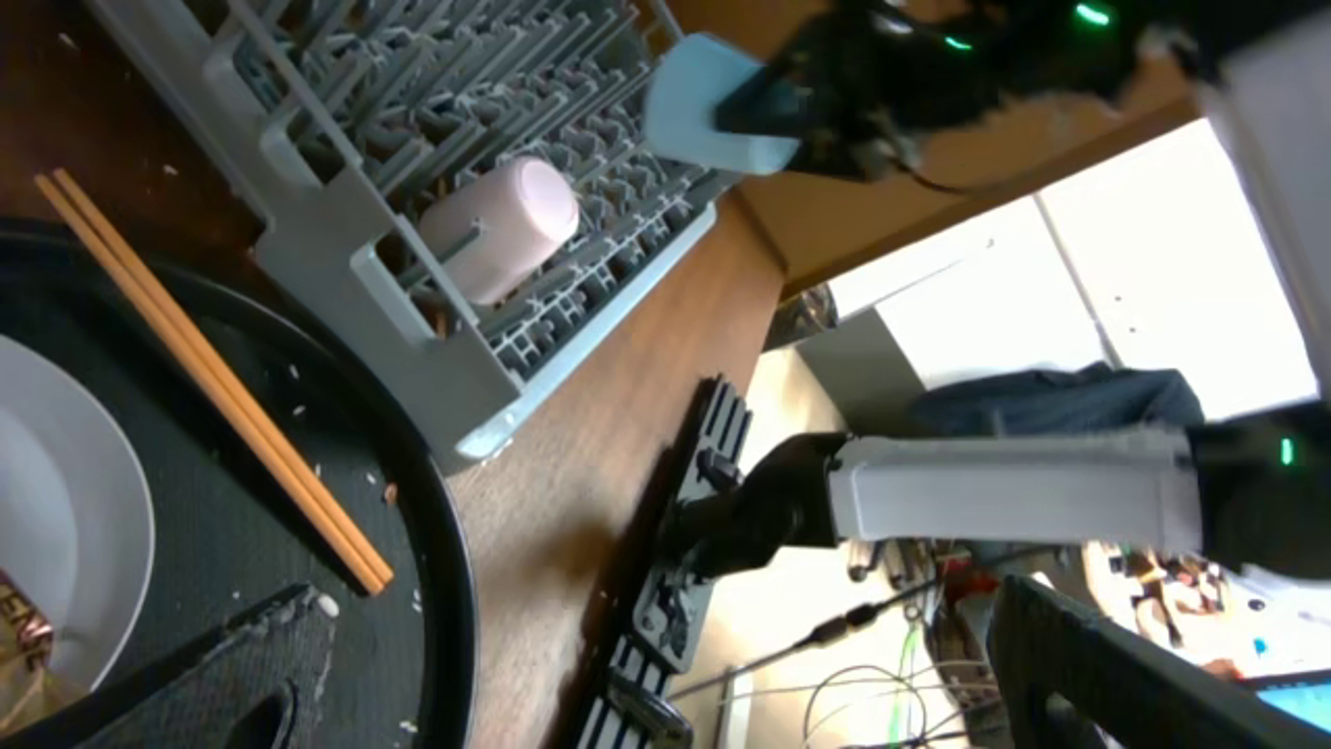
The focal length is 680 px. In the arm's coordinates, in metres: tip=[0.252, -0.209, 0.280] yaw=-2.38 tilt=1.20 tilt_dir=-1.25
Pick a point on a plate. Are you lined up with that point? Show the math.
Plate: at (75, 502)
Spot straight below the gripper: (115, 719)
Gap right in the picture ≈ -0.044 m
Gap up in the picture ≈ 0.076 m
Picture right, in the arm's axes = (cos(yaw), sin(yaw)) = (cos(-2.38), sin(-2.38)) = (-0.724, -0.690)
Picture up, in the arm's axes = (-sin(yaw), cos(yaw)) = (0.690, -0.724)
Move = gap right × picture right + gap up × picture up = -0.044 × (-0.724, -0.690) + 0.076 × (0.690, -0.724) = (0.084, -0.025) m
Target = tip + move = (0.252, -0.209) + (0.084, -0.025) = (0.336, -0.234) m
Length of the move = √(0.084² + (-0.025)²) = 0.088 m
Lined up (within 0.02 m)? 0.088 ≥ 0.02, so no
